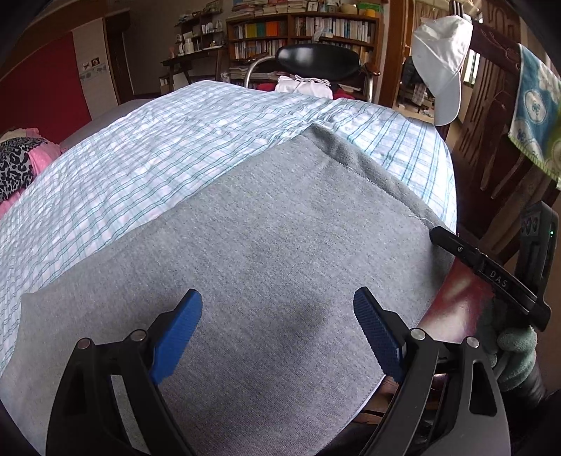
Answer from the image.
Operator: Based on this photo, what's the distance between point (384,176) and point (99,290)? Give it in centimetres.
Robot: 29.8
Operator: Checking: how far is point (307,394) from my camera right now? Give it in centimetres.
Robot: 10.6
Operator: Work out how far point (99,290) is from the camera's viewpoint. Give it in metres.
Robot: 0.135
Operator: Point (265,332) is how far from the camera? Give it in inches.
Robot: 5.1
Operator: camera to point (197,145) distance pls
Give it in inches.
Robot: 13.5
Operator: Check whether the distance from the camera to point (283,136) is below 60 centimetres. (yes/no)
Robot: yes
